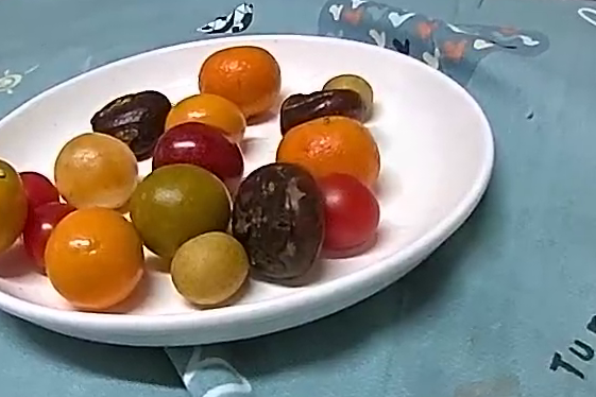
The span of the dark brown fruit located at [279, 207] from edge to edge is 4 cm.
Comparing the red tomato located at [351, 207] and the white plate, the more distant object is the white plate.
